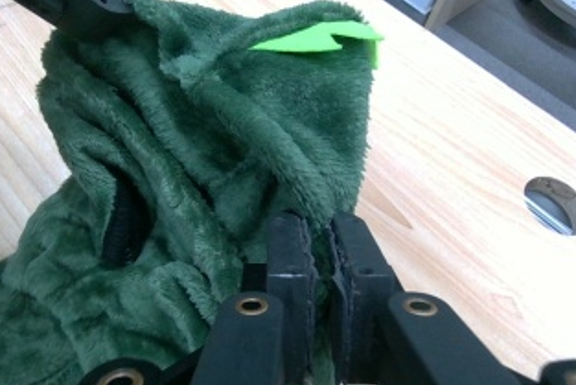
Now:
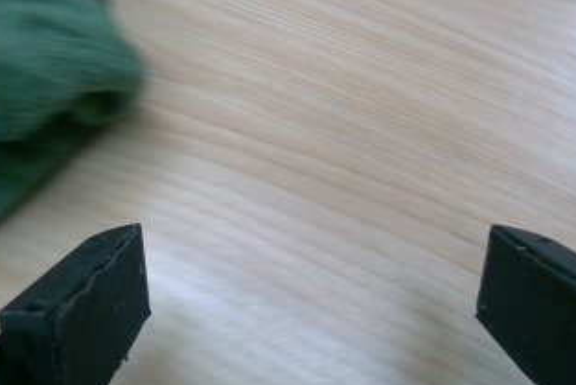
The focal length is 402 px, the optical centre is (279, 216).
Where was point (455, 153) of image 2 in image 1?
out of view
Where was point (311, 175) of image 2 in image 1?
out of view
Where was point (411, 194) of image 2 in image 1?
out of view
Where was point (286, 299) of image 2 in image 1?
out of view
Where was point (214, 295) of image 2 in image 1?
out of view
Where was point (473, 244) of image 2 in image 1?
out of view
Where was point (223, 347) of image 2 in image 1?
out of view
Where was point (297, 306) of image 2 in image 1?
out of view
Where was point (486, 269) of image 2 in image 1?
on the gripper
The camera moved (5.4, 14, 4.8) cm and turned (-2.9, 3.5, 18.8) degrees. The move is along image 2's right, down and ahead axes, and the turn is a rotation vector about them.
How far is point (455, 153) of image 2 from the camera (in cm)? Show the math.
In image 1: out of view, so can't triangulate
Depth ≈ 14.0 cm
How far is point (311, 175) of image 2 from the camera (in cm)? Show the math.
In image 1: out of view, so can't triangulate
Depth ≈ 13.3 cm
